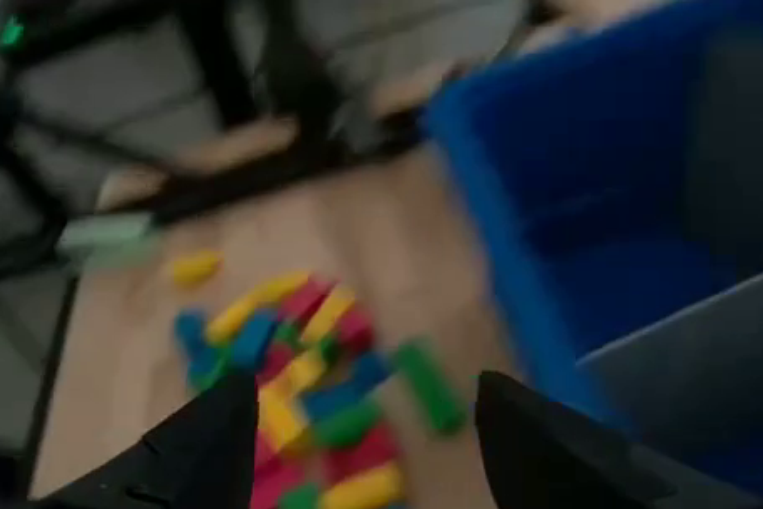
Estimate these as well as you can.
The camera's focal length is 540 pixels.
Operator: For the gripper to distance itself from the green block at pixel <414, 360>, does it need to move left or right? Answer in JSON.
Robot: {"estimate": "left"}
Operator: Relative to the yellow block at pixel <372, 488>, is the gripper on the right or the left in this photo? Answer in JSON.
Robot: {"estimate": "left"}
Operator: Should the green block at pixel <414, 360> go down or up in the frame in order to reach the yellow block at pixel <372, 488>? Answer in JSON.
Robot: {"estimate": "down"}
